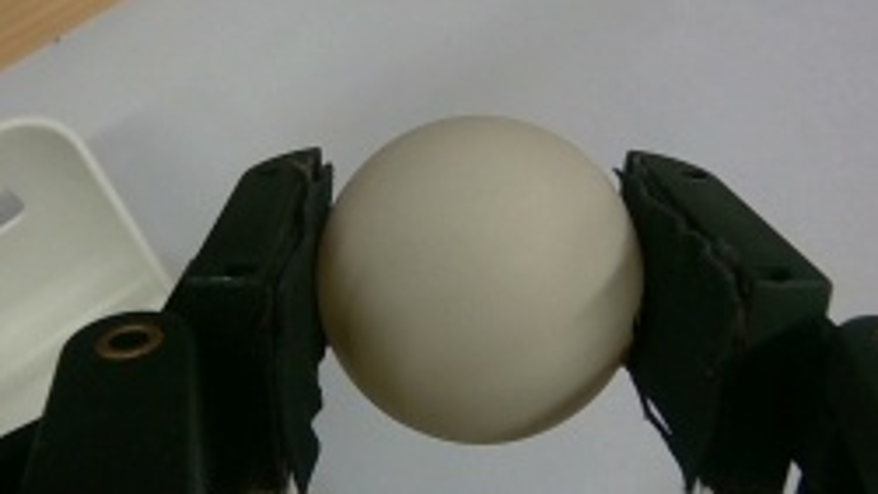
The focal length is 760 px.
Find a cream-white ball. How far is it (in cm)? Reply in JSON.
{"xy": [480, 268], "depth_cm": 8.5}
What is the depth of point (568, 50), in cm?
33.8
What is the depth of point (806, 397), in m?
0.075
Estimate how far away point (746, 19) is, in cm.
34.5
